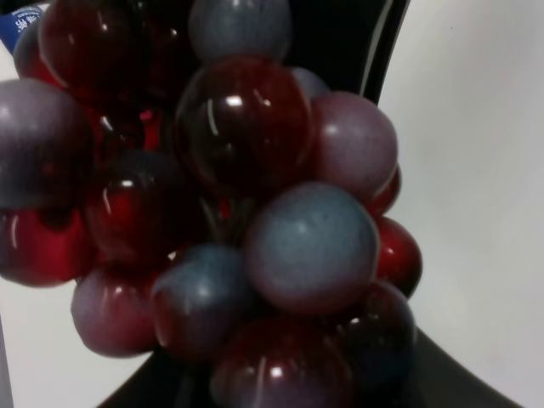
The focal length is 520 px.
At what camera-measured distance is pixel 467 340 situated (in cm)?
34.6

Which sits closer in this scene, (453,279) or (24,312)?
(453,279)

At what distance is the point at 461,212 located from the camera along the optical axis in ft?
1.155

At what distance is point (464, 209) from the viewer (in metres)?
0.352

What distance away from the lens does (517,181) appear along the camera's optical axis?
1.117ft

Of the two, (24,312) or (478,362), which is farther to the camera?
(24,312)

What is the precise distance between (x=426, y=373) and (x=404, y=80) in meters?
0.322

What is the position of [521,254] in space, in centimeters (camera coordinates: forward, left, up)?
(33.7, -15.9, -3.2)

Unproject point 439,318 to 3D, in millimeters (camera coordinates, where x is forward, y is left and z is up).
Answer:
(353, -112, -77)

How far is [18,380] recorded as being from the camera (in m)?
0.492

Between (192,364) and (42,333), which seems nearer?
(192,364)

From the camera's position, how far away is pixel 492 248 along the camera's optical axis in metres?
0.344

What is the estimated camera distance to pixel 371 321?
79mm

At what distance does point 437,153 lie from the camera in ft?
1.183

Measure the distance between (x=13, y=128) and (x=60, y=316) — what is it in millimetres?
447

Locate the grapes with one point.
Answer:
[247,213]

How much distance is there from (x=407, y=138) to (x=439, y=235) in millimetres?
72

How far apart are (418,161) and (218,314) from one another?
315 millimetres
